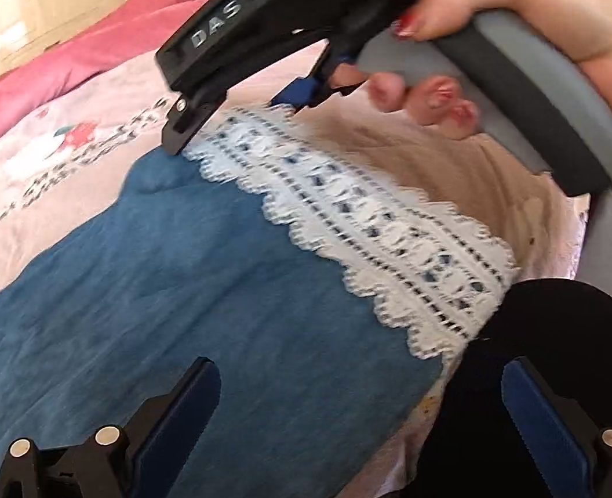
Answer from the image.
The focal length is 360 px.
Q: Estimate how far the spot at <591, 311> lies from the spot at <209, 489> in the physical scene. I need it in millimeters. Leave out the unit.
A: 207
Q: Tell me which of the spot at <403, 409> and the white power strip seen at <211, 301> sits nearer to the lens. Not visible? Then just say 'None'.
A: None
Q: Where in the image do you see the blue pants, and how far from the camera (in millimeters)? Not visible? Then just say 'None'.
A: <156, 314>, 151 millimeters
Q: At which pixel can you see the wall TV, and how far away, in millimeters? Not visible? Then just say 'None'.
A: None
